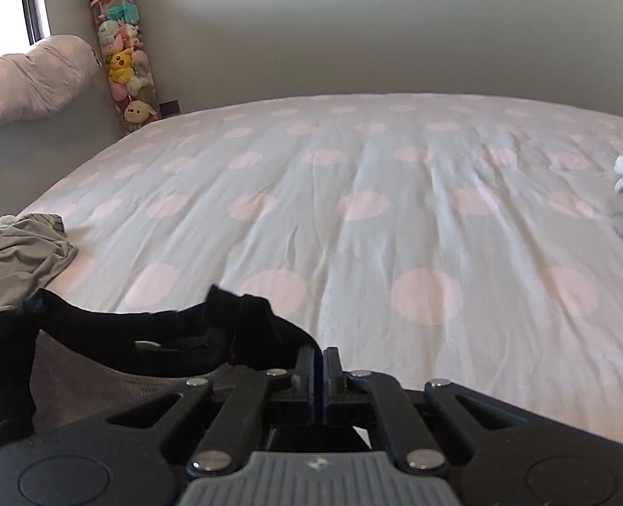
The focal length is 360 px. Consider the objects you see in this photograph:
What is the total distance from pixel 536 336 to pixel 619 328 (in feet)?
0.32

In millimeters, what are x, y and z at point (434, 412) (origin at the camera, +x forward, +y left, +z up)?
(77, -29, -37)

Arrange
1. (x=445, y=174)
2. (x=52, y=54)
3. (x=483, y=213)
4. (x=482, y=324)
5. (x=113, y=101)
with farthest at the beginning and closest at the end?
(x=113, y=101), (x=52, y=54), (x=445, y=174), (x=483, y=213), (x=482, y=324)

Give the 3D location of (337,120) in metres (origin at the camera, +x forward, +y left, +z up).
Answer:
(0.803, -0.059, 0.307)

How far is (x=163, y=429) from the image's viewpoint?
2.47 inches

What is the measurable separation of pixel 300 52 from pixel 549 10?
131.5cm

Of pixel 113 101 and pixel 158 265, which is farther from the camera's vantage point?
pixel 113 101

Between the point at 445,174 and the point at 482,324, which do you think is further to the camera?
the point at 445,174

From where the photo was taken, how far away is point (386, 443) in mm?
62

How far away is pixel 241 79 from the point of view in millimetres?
1828

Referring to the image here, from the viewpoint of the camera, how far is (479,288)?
31.9 cm

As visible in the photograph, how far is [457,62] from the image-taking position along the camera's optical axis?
150.3cm

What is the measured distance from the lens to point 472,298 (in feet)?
1.02

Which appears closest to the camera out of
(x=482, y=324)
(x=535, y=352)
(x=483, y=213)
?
(x=535, y=352)

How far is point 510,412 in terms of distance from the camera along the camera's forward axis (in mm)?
68

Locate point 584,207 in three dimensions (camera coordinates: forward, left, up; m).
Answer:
(0.401, -0.380, 0.068)

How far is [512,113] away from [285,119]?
1.894ft

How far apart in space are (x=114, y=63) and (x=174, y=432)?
7.318 feet

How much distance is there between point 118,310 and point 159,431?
0.35 m

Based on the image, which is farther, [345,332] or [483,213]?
[483,213]

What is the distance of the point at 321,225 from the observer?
1.440 ft

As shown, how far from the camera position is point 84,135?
169.1 centimetres

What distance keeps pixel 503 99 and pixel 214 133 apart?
81.8cm
